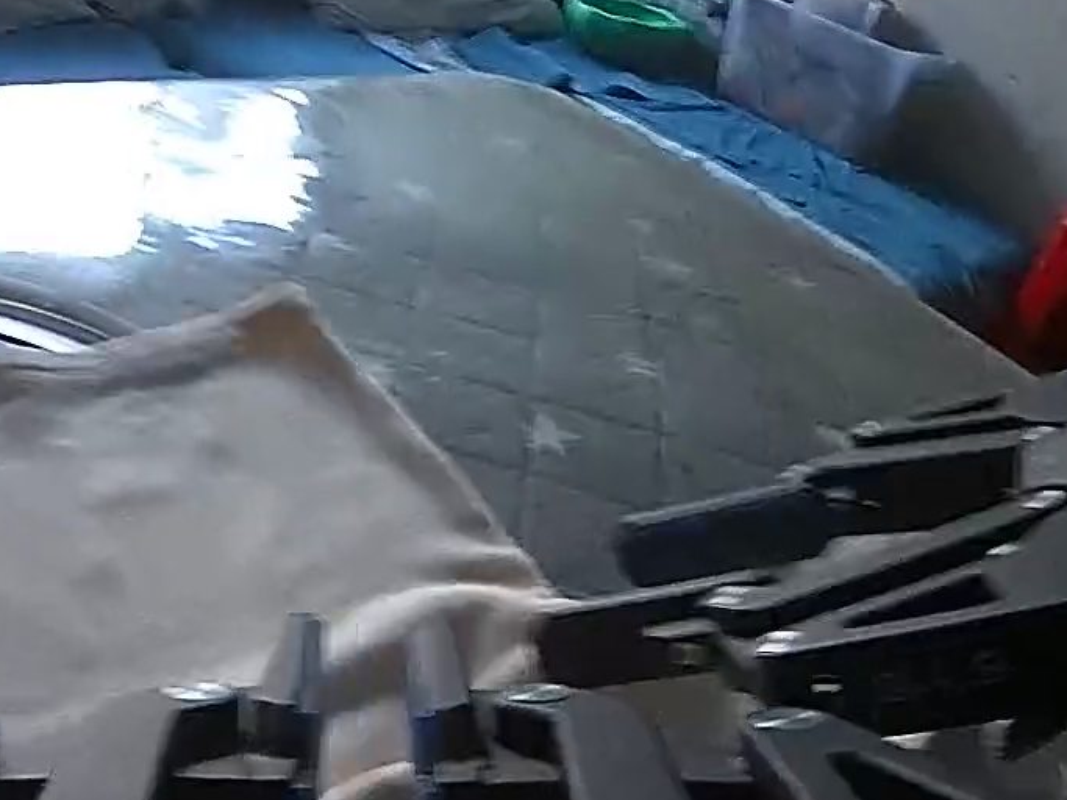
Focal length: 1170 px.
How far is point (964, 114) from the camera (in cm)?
213.3
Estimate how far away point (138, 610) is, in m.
0.319
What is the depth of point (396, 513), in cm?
37.5
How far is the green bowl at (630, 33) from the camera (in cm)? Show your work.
True size ≈ 27.9 cm
Edge pixels: (564, 14), (689, 50)
Size in pixels = √((689 - 564)² + (50 - 14)²) = 130 px
Depth = focal length × true size / size in pixels = 1170 × 27.9 / 130 = 251.1 cm
